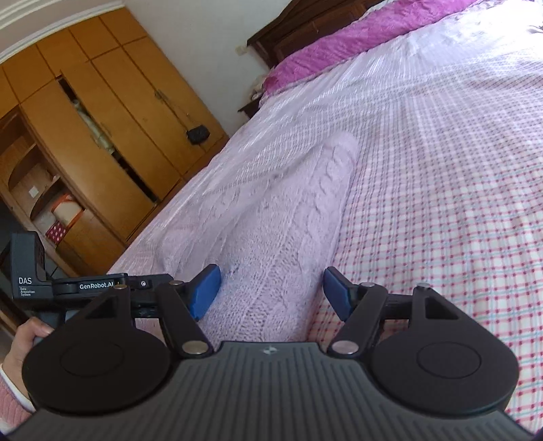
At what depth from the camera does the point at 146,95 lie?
2054 mm

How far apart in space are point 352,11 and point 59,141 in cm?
243.3

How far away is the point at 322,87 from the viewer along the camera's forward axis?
864mm

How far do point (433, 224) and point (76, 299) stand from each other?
0.297 meters

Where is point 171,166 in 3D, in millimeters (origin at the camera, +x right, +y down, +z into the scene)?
(-916, -432, 2200)

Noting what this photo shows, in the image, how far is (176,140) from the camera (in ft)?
7.443

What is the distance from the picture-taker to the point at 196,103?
2.492 m

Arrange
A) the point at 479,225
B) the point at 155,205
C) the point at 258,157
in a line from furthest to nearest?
1. the point at 155,205
2. the point at 258,157
3. the point at 479,225

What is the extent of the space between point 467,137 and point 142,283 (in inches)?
13.56

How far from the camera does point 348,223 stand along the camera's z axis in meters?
0.209

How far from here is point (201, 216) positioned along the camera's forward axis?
0.463 m

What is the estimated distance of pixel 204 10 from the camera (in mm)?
1741

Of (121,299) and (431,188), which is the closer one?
(121,299)

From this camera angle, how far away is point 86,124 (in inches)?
63.83

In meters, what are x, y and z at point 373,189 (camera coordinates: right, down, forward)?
(0.093, -0.021, 0.219)

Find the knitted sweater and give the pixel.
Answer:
(272, 230)

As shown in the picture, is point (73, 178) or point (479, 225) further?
point (73, 178)

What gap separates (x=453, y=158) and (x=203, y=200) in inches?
19.01
